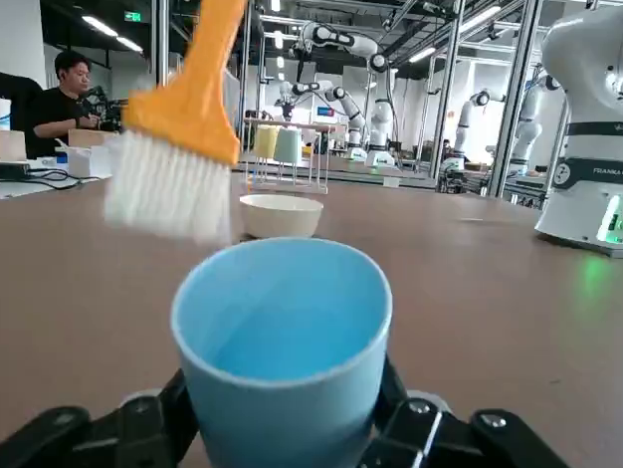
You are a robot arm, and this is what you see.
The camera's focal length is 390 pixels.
Operator: Need depth of the spot at (x=599, y=220) from the camera. Give it in cm. Use a full sentence.
Robot: The estimated depth of the spot at (x=599, y=220) from the camera is 63.6 cm.
Operator: Tell me the distance from the viewpoint to the white bristles @ (x=168, y=188). Give it in cm. Use a full sentence.
Robot: Judging by eye, the white bristles @ (x=168, y=188) are 18.3 cm from the camera.
Operator: I'd like to know which is nearer the camera: the blue cup @ (x=284, y=348) or the spot at (x=606, y=446). Use a full sentence.
Robot: Checking the blue cup @ (x=284, y=348) against the spot at (x=606, y=446), the one with less depth is the blue cup @ (x=284, y=348).
Operator: Between the white bristles @ (x=168, y=188) and the spot at (x=505, y=135), how far is it (cm)? Use a full sentence.
Robot: Measured point to point, the spot at (x=505, y=135) and the white bristles @ (x=168, y=188) are 142.8 cm apart.
Operator: Is the distance from the camera to the spot at (x=590, y=22) smaller than the distance from the camera to the spot at (x=301, y=454)? Answer yes or no.
Robot: no
Operator: Estimate the camera's range to the spot at (x=598, y=360). Give it in cm. Use a full sentence.
Robot: The distance between the lens and the spot at (x=598, y=360) is 27.3 cm.
